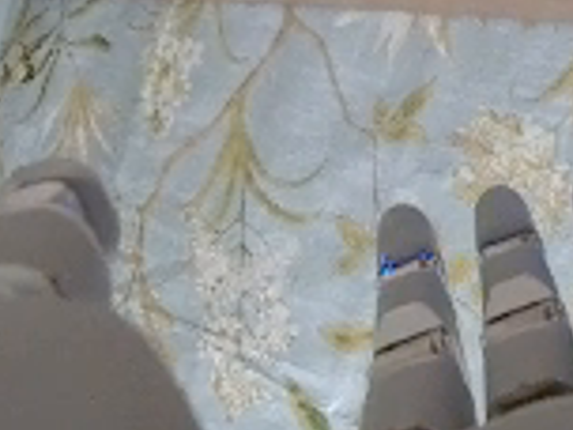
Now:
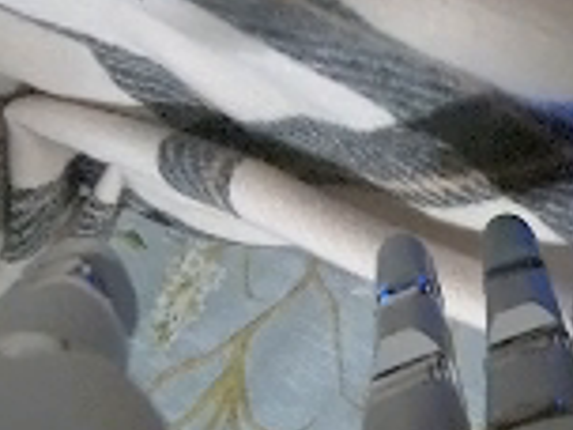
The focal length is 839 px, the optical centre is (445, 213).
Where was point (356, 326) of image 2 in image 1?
[345, 54]
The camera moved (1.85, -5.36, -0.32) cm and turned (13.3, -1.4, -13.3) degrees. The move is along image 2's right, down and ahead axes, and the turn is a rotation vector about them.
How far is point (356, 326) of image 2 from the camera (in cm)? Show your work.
Match in image 1: (345, 54)
Lens distortion: small, but non-square pixels can throw off triangulation
Depth ≈ 62.9 cm
